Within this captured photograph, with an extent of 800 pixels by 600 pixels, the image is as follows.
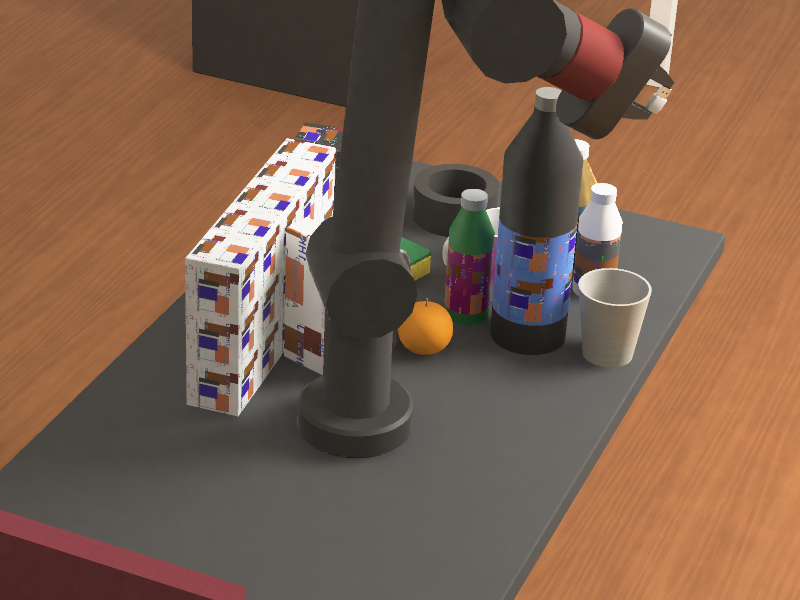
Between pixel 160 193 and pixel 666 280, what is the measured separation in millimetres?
1627

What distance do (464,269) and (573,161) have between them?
0.665 ft

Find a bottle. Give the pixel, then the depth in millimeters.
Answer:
[598,234], 2434 millimeters

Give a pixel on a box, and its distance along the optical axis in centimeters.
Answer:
(249, 277), 218.0 centimeters

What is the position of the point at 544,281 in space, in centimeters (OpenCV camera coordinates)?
(16.2, -2.1, 232.0)

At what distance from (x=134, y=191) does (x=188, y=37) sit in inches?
28.38

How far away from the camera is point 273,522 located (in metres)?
2.082

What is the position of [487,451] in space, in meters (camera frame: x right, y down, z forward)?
(0.093, 0.162, 2.204)

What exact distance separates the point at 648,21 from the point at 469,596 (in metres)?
0.589

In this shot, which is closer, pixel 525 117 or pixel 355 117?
pixel 355 117

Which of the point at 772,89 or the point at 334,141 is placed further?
the point at 772,89

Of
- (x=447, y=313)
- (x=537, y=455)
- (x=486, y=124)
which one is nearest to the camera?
(x=537, y=455)

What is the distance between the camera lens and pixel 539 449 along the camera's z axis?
7.254 ft

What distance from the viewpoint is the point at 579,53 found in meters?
1.988

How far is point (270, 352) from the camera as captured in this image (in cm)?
230.3

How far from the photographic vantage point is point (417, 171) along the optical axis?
108.04 inches

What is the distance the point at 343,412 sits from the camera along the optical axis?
2181mm

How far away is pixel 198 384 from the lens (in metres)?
2.233

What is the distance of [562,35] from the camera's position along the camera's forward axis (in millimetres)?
1938
